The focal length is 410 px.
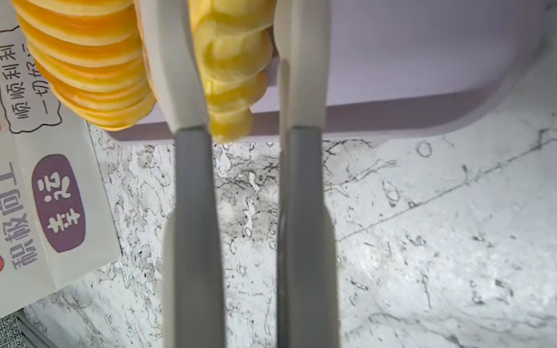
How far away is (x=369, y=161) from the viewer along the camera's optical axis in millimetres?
167

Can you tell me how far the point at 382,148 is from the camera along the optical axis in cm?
16.1

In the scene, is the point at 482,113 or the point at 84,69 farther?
the point at 84,69

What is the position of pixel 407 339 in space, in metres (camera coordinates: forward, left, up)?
(0.180, -0.054, -0.065)

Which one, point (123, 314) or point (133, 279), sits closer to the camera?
point (133, 279)

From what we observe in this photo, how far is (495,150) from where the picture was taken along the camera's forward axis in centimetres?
13.5

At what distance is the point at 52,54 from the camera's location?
149mm

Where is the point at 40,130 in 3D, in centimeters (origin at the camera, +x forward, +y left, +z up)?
(29.3, 18.0, 3.1)

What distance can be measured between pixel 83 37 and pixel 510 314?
0.176 meters

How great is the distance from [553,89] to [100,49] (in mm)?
149

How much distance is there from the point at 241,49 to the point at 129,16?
0.175 ft

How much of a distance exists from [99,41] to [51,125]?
19.1cm

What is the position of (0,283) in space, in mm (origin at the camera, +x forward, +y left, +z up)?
(272, 191, -69)

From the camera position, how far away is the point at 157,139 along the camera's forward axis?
0.250 m

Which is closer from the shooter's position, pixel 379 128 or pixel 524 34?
pixel 524 34

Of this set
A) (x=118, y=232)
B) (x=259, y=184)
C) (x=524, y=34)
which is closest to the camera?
(x=524, y=34)

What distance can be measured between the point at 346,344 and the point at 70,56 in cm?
17.2

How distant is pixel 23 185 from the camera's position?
0.923 feet

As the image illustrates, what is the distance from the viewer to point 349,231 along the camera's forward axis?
0.600 feet

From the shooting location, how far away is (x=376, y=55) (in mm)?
148

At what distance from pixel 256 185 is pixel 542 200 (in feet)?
0.409

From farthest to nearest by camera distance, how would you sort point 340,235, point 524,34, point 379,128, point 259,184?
point 259,184 > point 340,235 > point 379,128 > point 524,34

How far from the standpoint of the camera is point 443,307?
0.540 feet
